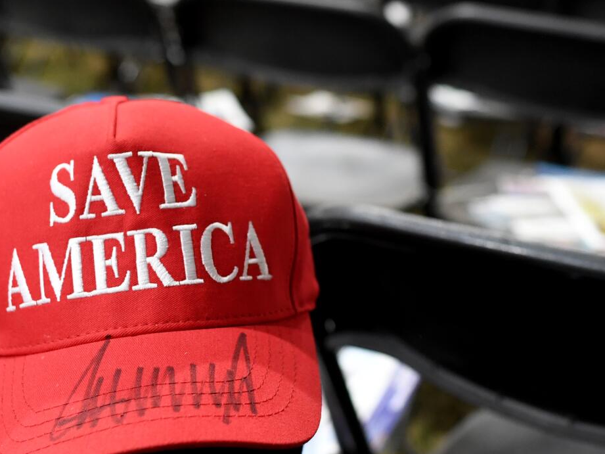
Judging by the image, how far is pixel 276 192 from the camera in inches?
25.2

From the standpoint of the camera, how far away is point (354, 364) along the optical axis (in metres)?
1.51

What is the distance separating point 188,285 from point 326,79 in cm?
135

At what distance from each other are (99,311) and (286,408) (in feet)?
0.45

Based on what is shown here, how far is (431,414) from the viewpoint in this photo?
192cm

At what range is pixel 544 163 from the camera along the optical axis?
247 cm

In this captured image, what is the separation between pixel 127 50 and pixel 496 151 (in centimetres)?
160

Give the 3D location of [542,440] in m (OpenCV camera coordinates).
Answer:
(0.32, 0.29, 1.19)

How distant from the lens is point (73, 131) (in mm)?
615

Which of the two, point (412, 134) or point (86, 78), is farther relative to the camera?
point (86, 78)

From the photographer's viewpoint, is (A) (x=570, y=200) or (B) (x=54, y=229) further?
(A) (x=570, y=200)

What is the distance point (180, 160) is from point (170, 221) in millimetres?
45

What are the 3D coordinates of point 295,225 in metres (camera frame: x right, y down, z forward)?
(0.00, 0.00, 0.66)

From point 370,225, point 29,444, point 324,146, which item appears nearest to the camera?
point 29,444

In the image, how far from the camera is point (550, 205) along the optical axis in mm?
1806

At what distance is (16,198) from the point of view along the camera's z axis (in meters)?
0.61

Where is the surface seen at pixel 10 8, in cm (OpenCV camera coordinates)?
(-75, -56, 227)

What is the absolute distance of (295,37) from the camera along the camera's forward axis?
6.08 feet

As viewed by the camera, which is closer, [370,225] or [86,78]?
[370,225]

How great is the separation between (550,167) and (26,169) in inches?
65.6

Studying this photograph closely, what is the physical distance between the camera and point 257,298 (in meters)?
0.62

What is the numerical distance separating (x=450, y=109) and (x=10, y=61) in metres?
2.38

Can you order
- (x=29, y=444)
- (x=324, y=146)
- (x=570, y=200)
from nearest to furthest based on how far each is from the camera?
(x=29, y=444), (x=570, y=200), (x=324, y=146)
